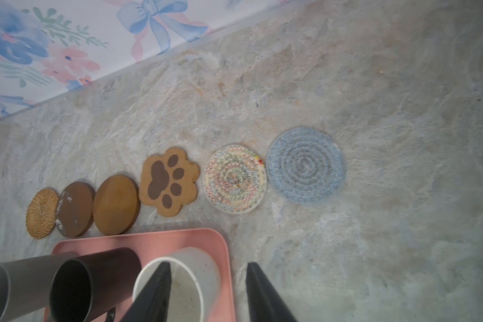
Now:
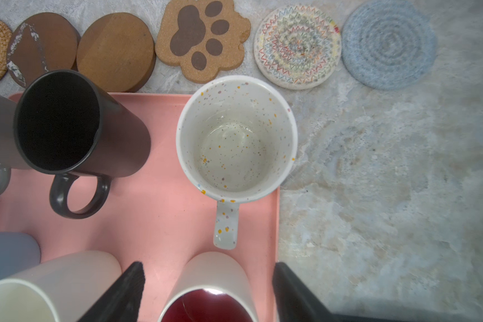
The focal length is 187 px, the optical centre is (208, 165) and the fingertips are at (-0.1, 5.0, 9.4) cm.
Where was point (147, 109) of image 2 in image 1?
[137, 243]
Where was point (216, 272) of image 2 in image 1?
out of view
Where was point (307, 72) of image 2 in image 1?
[243, 200]
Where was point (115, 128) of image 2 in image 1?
[109, 278]
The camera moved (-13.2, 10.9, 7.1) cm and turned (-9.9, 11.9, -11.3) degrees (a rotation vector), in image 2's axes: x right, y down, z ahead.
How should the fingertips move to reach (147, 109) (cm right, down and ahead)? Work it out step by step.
Match in image 1: (137, 243)
Lens distortion: small, but non-square pixels can throw off triangulation
Estimated depth ≈ 24.6 cm
Right of the camera ≈ -7.9 cm
Down from the camera ≈ -7.0 cm
From the fingertips = (right, down, depth) - fingertips = (-7.9, -7.0, 24.6) - (-0.1, 5.0, 9.4) = (-7.8, -12.0, 15.2) cm
If I closed now, would that point be between the fingertips? no
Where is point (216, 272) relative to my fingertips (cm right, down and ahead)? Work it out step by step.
Match in image 1: out of view, so can't triangulate
Estimated depth ≈ 16.6 cm
Right of the camera ≈ 0.7 cm
Down from the camera ≈ 8.8 cm
From the fingertips = (right, down, depth) - fingertips = (0.7, 8.8, 16.6) - (-0.1, 5.0, 9.4) = (0.8, 3.8, 7.2) cm
If I closed now, would that point be between the fingertips? no
